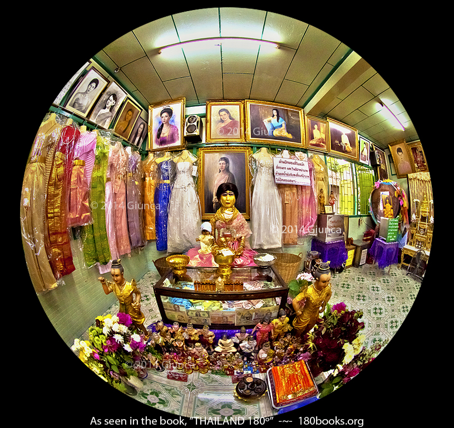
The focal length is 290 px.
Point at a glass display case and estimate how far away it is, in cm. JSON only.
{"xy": [220, 296], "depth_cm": 239.1}
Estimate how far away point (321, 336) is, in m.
2.62
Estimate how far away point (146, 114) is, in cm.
251.1
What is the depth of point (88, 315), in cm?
258.6
